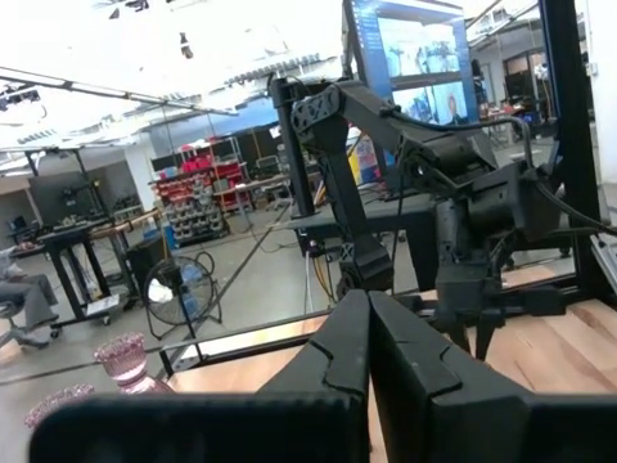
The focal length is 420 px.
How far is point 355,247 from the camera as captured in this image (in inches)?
25.98

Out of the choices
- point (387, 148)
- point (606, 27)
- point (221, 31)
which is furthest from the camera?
point (221, 31)

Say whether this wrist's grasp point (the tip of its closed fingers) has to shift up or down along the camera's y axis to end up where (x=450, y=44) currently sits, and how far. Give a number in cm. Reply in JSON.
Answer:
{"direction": "up", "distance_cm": 56.4}

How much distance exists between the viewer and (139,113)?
4704mm

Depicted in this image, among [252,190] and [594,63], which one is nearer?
[594,63]

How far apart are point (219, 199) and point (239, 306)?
2.081 m

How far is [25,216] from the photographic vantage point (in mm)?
4951

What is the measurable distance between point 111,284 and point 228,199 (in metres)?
1.655

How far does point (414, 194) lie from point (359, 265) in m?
0.482

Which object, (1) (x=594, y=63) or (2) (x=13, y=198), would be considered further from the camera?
(2) (x=13, y=198)

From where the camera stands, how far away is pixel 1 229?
4942 millimetres

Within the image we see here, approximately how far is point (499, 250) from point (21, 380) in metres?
3.541

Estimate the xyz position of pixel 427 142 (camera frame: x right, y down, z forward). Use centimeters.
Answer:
(14.1, -10.5, 48.5)

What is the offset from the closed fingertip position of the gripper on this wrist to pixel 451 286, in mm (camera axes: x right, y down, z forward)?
(138, 38, 329)

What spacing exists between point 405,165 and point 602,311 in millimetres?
379

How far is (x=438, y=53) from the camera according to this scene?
1128mm

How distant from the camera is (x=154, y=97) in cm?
453.9

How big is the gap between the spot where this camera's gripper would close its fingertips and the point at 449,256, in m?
0.376

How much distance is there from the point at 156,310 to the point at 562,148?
3233 mm

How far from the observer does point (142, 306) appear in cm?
375.4

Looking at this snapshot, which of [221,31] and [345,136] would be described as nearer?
[345,136]

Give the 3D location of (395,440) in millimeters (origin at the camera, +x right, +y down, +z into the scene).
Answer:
(17, 40, 78)

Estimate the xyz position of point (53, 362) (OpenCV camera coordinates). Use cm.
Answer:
(-188.9, 96.9, 315.2)

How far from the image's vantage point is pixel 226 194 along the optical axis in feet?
16.302

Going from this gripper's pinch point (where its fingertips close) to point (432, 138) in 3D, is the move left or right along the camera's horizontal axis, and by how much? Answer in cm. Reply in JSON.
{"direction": "right", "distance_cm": 13.4}

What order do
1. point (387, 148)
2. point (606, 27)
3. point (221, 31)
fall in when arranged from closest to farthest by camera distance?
point (387, 148) < point (606, 27) < point (221, 31)

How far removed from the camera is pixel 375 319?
87 mm
